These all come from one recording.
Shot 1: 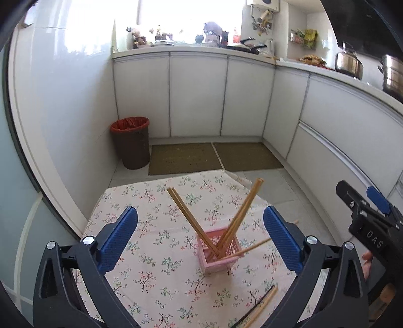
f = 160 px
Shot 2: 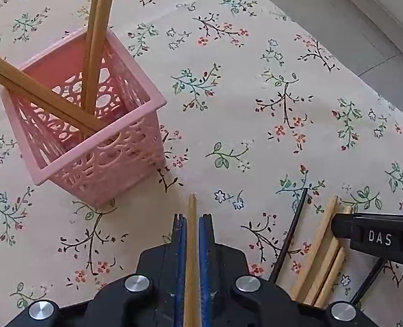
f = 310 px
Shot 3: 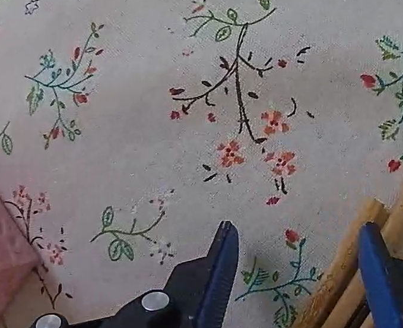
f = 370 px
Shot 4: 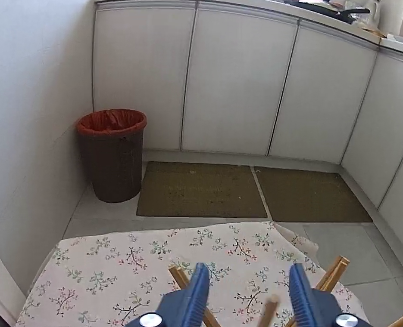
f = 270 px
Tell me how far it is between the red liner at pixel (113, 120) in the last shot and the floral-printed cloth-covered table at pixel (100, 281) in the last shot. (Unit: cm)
75.9

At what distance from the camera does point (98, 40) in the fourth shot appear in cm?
94.2

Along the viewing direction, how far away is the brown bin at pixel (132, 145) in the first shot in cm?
88.5

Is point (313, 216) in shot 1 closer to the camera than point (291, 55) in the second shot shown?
No

